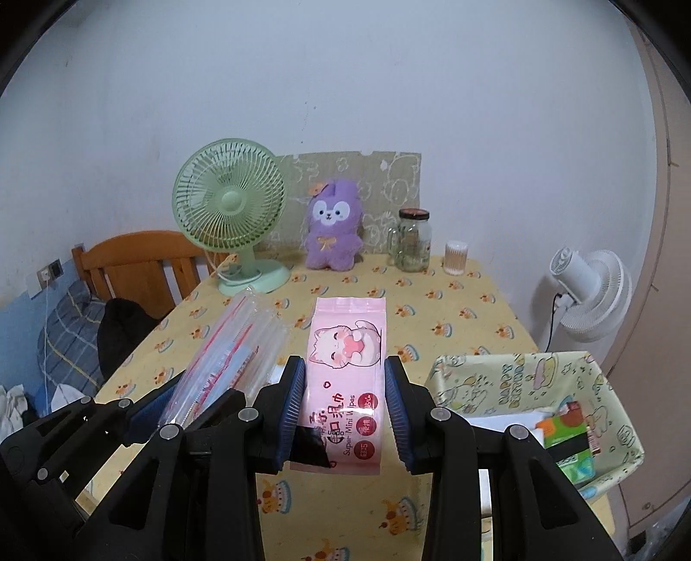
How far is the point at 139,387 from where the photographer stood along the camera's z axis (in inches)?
11.93

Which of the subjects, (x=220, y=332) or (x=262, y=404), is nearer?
(x=262, y=404)

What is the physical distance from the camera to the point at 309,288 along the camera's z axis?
56.0cm

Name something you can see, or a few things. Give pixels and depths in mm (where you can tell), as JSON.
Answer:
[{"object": "white floor fan", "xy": [592, 293]}, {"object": "patterned fabric bin", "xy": [536, 380], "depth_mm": 213}, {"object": "clear pack", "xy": [225, 363]}]

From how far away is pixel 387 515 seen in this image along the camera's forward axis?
0.177 meters

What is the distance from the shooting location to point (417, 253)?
592mm

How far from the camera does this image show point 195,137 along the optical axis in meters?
0.583

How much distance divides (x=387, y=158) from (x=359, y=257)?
0.275m

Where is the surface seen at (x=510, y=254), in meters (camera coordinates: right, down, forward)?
(0.499, -0.127, 0.675)

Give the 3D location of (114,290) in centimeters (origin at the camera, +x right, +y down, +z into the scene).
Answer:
(-101.4, -3.0, 85.5)

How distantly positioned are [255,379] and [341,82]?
2.259ft

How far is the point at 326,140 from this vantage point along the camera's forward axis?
23.11 inches

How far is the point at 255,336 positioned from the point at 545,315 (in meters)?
0.995

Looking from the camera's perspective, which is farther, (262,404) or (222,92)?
(222,92)

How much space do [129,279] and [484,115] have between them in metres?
1.329

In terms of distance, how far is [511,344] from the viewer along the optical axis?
0.365 metres

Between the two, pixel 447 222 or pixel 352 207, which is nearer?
pixel 352 207

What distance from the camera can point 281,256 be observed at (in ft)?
2.372
